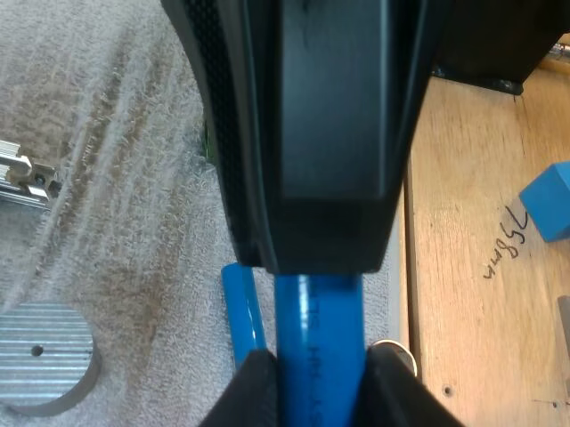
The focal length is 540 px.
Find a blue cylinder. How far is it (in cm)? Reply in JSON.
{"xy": [316, 356], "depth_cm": 8.8}
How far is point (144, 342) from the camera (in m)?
0.29
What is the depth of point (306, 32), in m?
0.07
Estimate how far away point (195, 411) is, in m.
0.28
